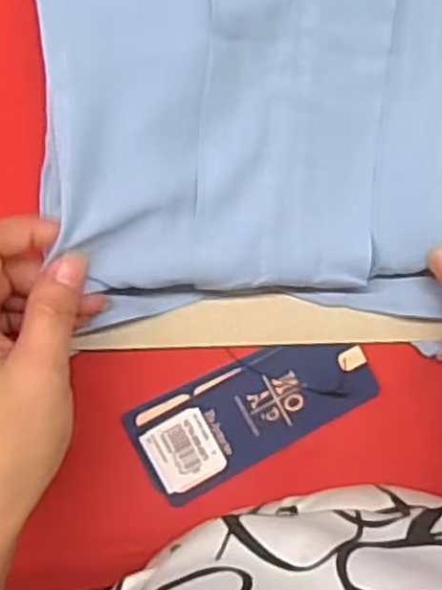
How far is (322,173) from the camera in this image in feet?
1.12

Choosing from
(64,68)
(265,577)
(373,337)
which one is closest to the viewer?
(265,577)

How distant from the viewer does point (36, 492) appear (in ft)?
0.99

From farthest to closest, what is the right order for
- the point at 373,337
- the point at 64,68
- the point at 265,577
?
1. the point at 373,337
2. the point at 64,68
3. the point at 265,577

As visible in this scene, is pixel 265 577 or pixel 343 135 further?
pixel 343 135

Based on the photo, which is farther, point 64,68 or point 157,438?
point 157,438

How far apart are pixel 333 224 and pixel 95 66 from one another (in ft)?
0.40

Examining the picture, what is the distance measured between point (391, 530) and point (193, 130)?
0.19 m

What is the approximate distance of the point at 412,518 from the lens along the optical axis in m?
0.28

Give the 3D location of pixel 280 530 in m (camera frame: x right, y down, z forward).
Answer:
(0.024, 0.091, 0.282)

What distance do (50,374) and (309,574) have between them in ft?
0.42

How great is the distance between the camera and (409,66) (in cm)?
32.8

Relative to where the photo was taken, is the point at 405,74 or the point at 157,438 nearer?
the point at 405,74

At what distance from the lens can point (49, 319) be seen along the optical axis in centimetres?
31.1

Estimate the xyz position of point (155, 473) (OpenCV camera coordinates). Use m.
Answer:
(-0.031, 0.088, 0.369)

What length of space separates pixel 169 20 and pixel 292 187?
87mm

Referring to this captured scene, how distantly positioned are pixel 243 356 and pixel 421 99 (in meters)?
0.15

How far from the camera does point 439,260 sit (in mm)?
329

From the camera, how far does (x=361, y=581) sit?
0.797ft

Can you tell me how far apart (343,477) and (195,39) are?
0.22 meters

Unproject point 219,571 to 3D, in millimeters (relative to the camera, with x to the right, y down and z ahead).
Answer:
(0, 104, 275)

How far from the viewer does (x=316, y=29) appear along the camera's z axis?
0.33 m

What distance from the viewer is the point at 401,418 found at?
0.37 m
